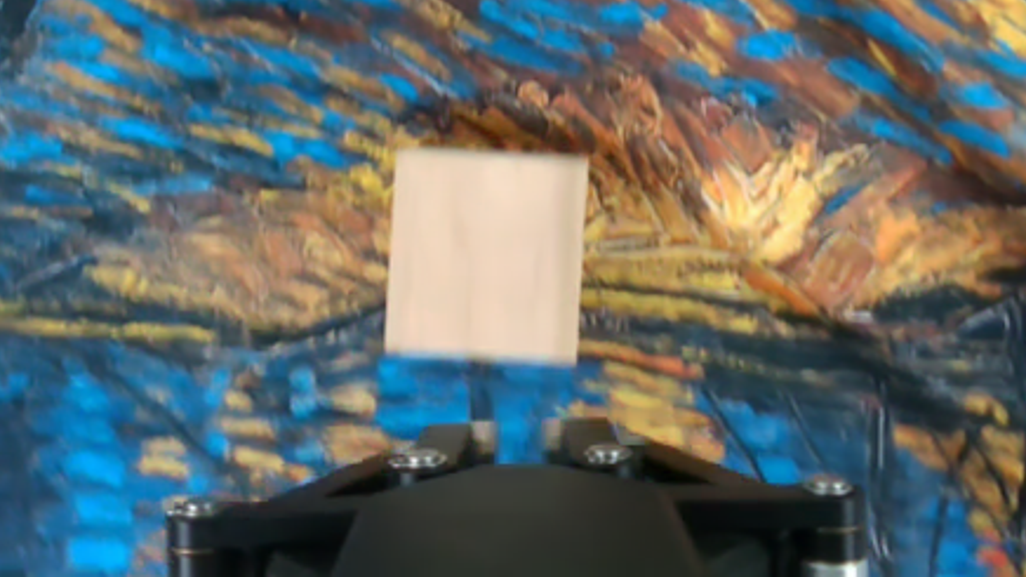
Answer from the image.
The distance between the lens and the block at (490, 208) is 32.2 centimeters.
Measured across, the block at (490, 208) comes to 5.7 centimeters.
